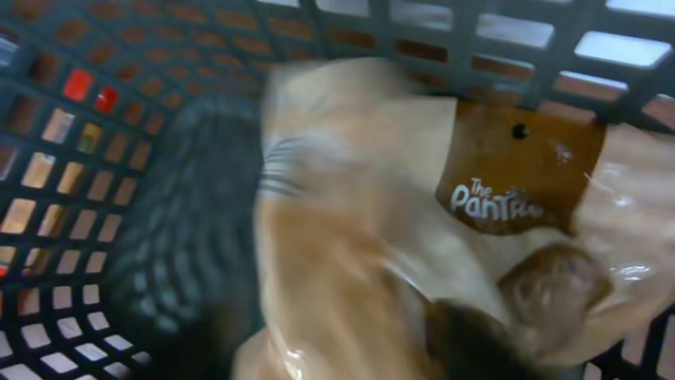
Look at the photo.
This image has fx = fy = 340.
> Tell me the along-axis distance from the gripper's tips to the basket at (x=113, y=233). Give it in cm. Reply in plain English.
Something like 18.4 cm.
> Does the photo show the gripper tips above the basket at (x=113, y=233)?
No.
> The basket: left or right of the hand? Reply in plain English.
That's left.
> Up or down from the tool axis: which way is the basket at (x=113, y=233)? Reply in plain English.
It's down in the gripper's frame.
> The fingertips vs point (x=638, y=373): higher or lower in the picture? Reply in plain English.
In the picture, the fingertips appear higher than point (x=638, y=373).
